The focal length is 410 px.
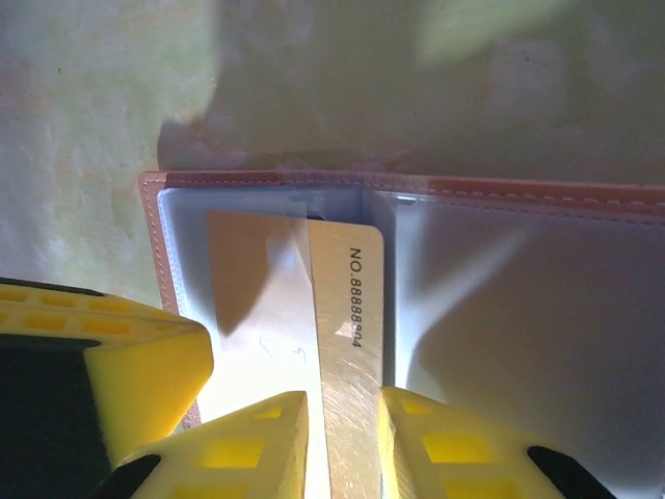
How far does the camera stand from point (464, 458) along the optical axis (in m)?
0.072

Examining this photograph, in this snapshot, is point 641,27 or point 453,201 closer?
point 641,27

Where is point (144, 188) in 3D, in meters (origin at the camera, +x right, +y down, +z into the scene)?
(-0.067, -0.022, 0.142)

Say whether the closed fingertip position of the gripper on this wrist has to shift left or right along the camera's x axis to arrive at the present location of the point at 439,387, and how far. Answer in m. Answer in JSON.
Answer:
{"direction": "right", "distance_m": 0.024}

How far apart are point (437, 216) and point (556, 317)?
0.032m

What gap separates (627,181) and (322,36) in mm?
70

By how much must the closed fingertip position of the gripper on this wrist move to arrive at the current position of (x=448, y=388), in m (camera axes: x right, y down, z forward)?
(0.026, -0.003, 0.005)

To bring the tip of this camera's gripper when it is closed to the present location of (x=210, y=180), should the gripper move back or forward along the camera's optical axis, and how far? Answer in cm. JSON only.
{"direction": "forward", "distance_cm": 2.9}

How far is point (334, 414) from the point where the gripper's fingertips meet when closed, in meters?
0.017

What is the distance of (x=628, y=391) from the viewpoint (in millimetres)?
80

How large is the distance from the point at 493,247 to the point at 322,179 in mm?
44

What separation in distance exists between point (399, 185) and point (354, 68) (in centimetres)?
2.9

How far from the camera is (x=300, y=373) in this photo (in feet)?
0.358

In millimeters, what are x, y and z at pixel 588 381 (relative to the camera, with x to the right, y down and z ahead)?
(53, 27, 83)

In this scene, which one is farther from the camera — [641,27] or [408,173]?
[408,173]

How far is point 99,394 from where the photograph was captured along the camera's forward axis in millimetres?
84

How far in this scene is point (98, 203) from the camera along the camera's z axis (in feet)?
0.530

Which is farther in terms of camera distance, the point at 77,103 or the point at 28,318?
the point at 77,103

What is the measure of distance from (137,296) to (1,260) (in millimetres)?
129

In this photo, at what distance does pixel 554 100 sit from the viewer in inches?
2.90

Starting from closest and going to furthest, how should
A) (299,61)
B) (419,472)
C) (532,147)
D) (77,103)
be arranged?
(419,472)
(532,147)
(299,61)
(77,103)

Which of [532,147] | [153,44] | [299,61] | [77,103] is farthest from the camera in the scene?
[77,103]

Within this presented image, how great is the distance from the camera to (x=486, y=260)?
8.6 cm

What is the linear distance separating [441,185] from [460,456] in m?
0.053

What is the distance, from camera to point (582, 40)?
0.069 metres

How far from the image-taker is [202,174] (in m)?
0.124

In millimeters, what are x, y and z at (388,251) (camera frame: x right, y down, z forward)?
(12, 0, 93)
